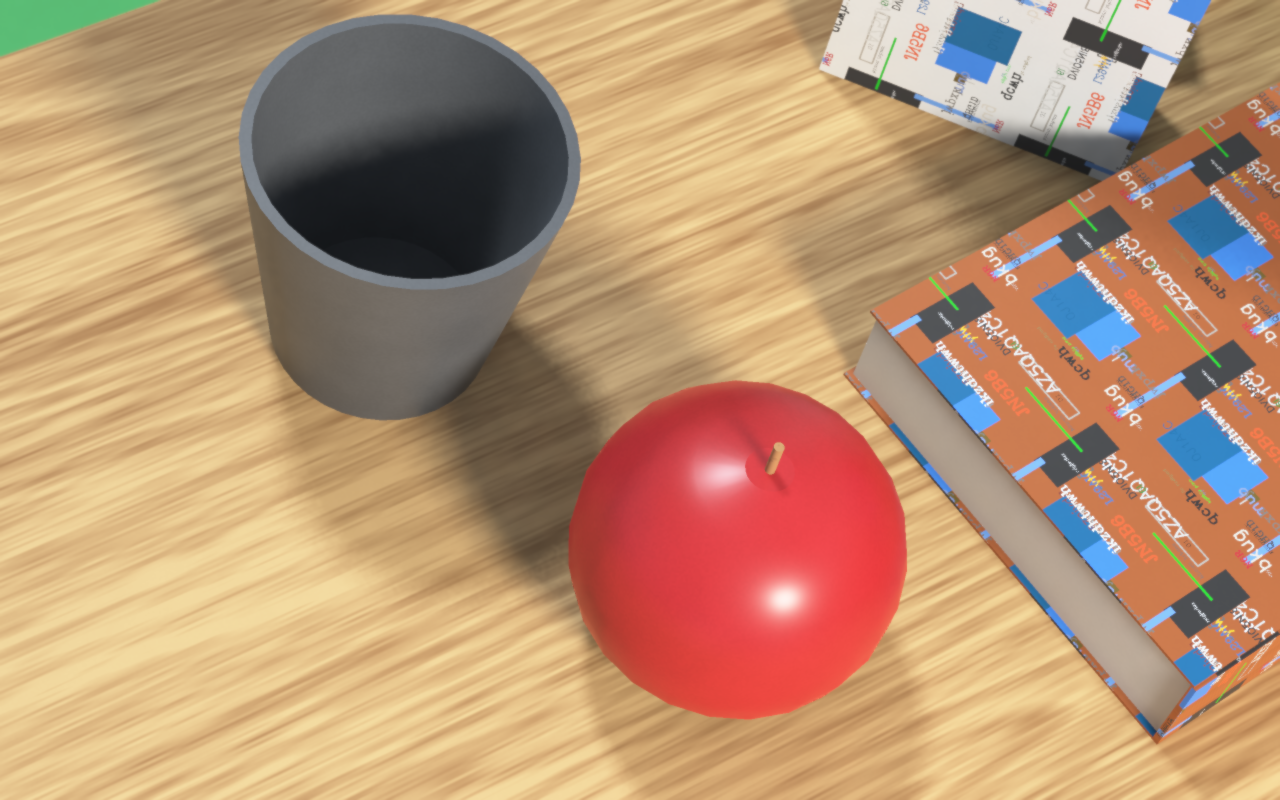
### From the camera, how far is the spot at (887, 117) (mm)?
around 837 mm

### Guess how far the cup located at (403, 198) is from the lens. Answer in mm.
around 769 mm

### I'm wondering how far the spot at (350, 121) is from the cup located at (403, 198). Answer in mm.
around 32 mm

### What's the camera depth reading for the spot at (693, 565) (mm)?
around 669 mm

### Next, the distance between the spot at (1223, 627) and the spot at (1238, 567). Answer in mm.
around 19 mm

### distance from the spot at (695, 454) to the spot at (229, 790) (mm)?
around 137 mm

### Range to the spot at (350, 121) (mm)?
around 745 mm

